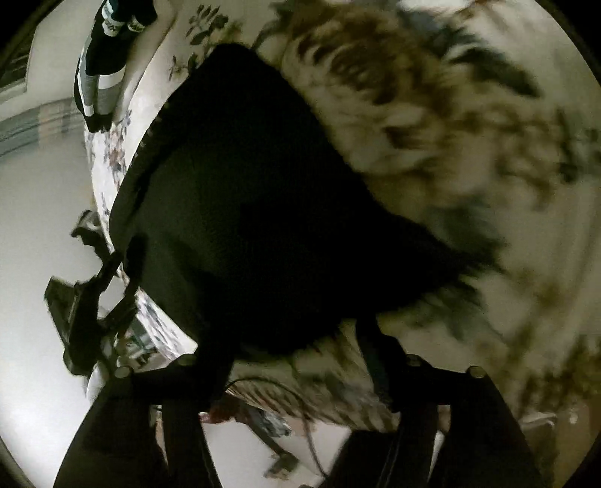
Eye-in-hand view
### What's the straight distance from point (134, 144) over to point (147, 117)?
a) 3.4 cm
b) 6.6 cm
b) 6.6 cm

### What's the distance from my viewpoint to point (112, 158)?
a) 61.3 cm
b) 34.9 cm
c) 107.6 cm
b) 34.9 cm

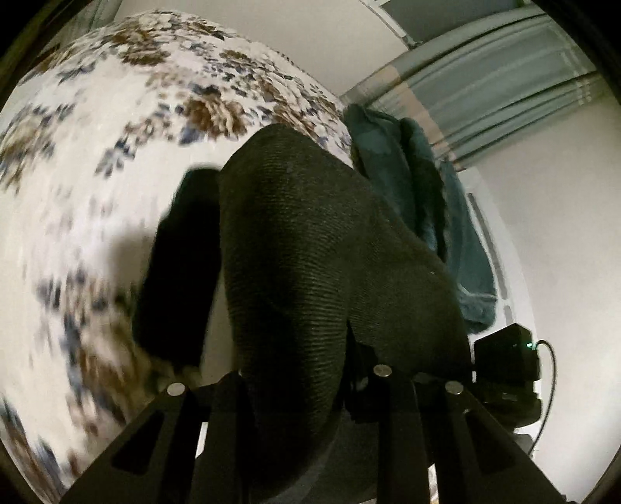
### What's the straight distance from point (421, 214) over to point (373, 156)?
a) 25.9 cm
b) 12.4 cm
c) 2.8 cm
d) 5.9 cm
a) 25.9 cm

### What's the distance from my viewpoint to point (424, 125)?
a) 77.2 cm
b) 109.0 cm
b) 109.0 cm

